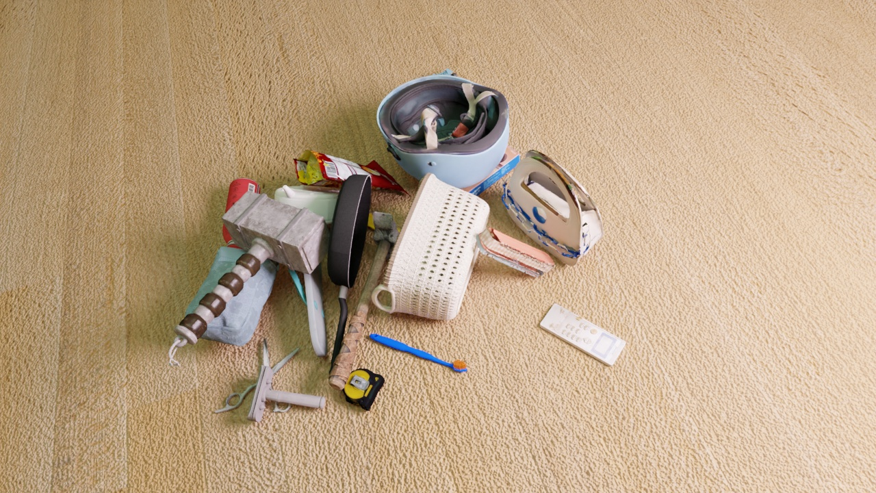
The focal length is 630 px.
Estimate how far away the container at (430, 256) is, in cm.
108.8
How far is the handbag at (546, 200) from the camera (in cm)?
109.6
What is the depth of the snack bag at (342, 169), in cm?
122.4
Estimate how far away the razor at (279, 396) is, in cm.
102.8
